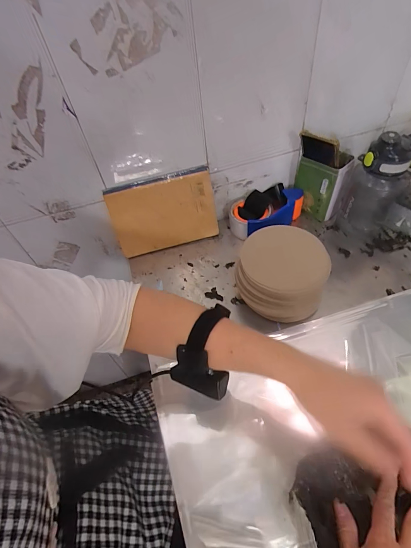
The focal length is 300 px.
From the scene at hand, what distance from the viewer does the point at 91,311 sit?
0.984ft

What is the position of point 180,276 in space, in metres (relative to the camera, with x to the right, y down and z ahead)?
(-0.051, 0.004, 0.603)

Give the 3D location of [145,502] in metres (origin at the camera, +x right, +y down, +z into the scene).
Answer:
(-0.083, 0.315, 0.411)

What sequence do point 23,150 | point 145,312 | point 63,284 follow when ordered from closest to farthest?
point 63,284 < point 145,312 < point 23,150

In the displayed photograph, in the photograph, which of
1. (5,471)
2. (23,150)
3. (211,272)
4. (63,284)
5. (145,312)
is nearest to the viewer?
(5,471)

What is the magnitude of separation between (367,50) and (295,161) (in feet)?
0.712

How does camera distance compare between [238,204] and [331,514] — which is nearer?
[331,514]

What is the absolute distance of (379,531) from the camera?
11.14 inches

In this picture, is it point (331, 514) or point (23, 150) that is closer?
point (331, 514)

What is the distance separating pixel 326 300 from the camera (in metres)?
0.537

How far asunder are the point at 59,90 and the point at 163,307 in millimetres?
363

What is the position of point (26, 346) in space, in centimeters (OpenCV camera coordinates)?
(-15.8, 6.4, 26.2)

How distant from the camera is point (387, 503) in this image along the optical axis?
30.1 centimetres

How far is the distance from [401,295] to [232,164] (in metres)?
0.397

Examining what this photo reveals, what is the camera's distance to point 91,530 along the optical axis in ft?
1.070

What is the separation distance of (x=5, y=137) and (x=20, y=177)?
2.67 inches

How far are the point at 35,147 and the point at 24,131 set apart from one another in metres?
0.027

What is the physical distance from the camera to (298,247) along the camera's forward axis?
47.4cm

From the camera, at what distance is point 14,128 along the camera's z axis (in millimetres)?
459

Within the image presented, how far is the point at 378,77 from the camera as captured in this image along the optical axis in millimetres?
582

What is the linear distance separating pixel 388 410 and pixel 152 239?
1.646 feet

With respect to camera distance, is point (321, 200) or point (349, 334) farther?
point (321, 200)

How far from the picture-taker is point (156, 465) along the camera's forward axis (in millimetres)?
442
